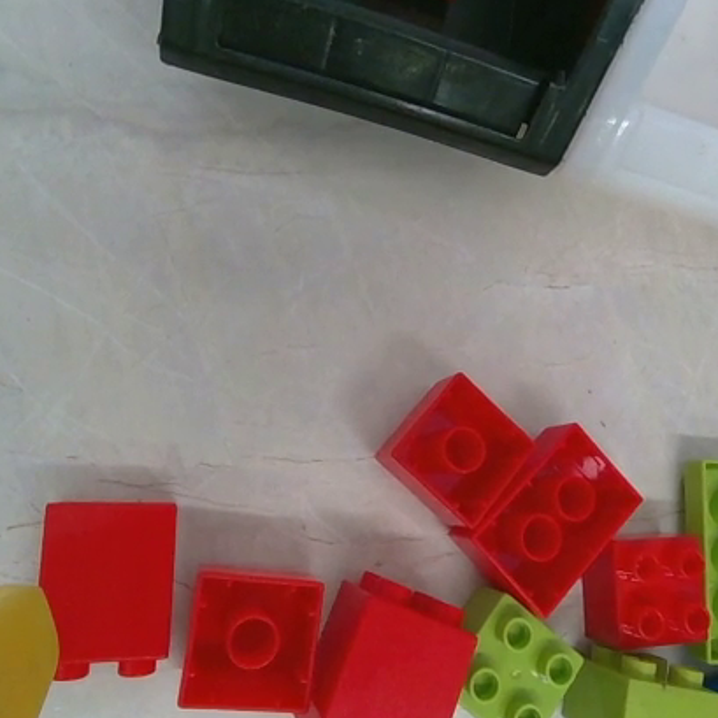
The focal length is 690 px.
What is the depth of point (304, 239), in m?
0.216
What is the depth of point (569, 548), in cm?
19.9
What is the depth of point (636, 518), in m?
0.230
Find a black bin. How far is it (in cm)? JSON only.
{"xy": [367, 60], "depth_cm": 19.0}
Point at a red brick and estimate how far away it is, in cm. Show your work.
Location: (251, 641)
Edge pixels: (242, 710), (263, 574)
Apparent span = sqrt((263 - 242)^2 + (710 - 574)^2) = 138 px
True span: about 3.3 cm
Distance = focal length * true span / apparent span = 690 * 3.3 / 138 = 16.5 cm
